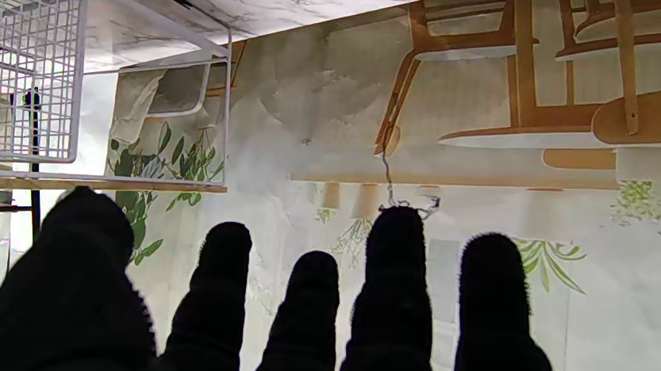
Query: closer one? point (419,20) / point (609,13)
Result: Point (609,13)
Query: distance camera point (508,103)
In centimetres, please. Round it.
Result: About 54 cm
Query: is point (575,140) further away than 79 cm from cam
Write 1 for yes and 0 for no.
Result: 0
